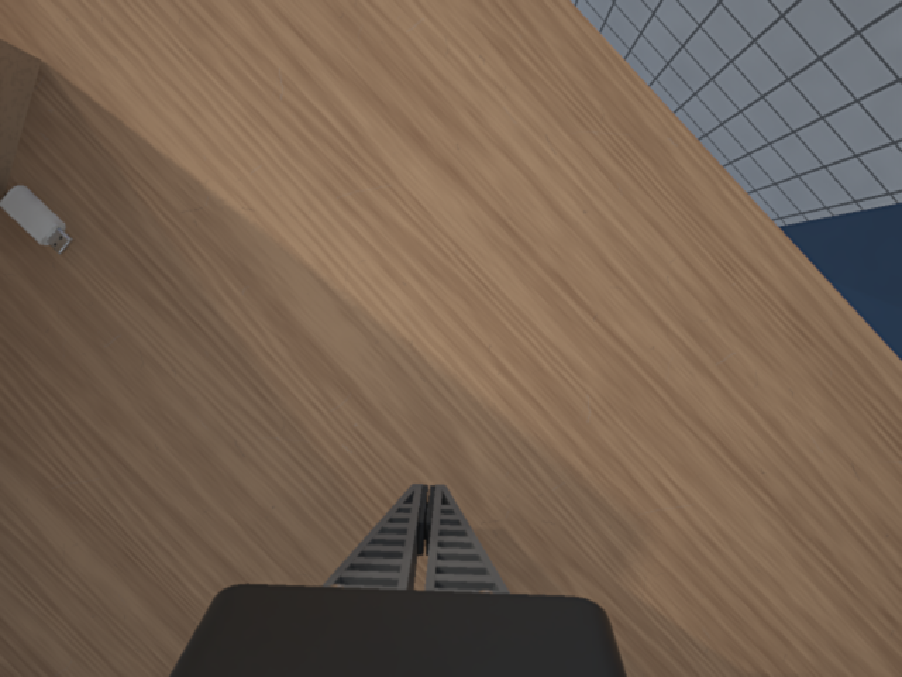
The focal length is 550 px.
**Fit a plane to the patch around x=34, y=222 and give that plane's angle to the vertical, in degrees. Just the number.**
90

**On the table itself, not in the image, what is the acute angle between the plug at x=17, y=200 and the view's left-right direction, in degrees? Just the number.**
44

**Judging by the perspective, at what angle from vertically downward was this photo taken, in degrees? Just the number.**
6

